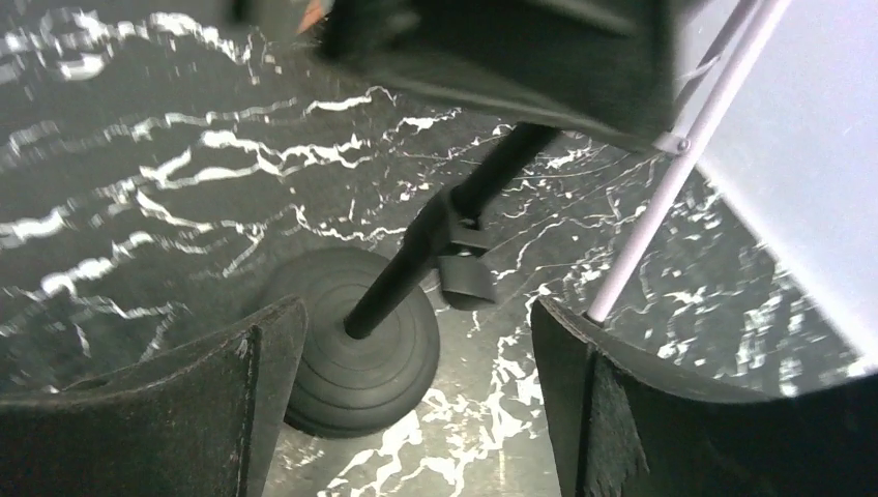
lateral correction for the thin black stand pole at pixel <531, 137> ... right
